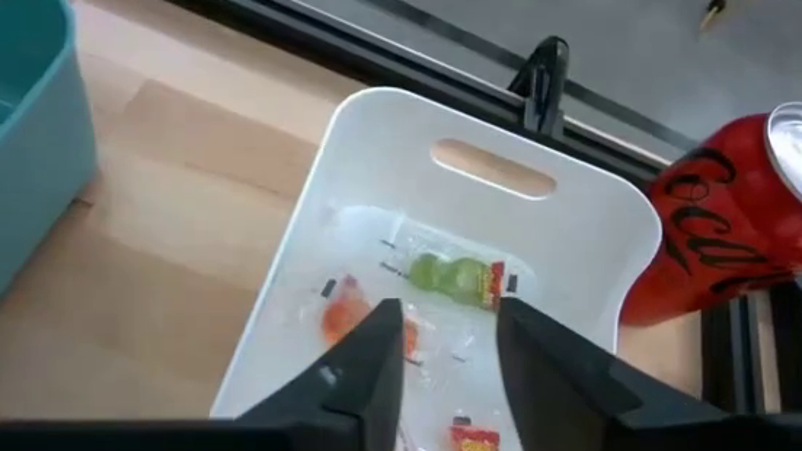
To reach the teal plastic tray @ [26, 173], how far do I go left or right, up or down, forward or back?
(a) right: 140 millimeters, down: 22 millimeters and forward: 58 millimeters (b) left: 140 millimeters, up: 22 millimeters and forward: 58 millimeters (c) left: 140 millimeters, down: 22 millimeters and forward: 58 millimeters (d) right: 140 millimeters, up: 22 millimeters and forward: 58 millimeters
b
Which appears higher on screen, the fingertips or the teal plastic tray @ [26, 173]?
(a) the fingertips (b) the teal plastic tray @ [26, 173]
b
